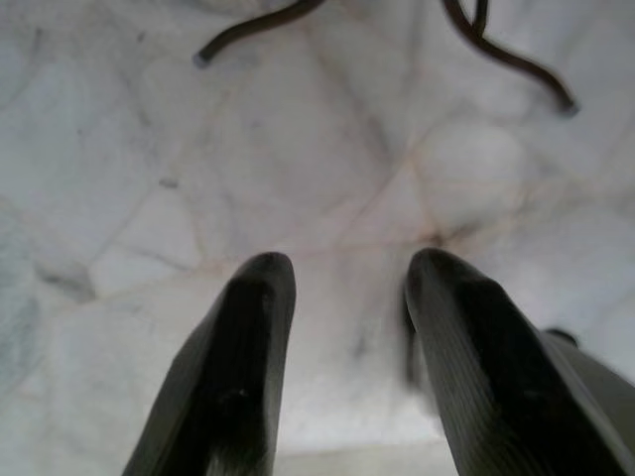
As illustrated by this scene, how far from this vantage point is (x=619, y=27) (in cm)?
75.6

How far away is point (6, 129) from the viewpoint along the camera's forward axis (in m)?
0.82

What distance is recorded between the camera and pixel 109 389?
26.36 inches

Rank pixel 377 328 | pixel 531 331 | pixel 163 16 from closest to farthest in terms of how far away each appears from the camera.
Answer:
pixel 531 331 < pixel 377 328 < pixel 163 16

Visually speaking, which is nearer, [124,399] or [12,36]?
[124,399]

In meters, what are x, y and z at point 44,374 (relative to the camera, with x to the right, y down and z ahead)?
(-0.471, 0.226, 0.680)

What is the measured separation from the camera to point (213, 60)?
0.74m

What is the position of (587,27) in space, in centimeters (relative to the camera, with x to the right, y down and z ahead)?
(50.5, -40.7, 75.2)

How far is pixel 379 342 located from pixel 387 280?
0.330ft

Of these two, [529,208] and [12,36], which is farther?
[12,36]

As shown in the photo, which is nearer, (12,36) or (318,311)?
(318,311)

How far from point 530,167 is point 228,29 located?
54.5 cm

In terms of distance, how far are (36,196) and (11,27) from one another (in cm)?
40.1

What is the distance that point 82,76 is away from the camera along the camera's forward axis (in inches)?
32.04

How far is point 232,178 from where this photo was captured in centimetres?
68.4

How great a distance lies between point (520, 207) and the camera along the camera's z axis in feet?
2.13

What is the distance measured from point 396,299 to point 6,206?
0.75m

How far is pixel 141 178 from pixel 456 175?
21.37 inches

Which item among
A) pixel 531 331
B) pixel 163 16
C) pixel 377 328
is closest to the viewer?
pixel 531 331

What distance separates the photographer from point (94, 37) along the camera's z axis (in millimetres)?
826

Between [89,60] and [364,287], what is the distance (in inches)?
28.58

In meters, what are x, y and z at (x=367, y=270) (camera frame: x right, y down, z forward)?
(0.076, 0.047, 0.656)

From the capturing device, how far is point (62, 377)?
677 mm
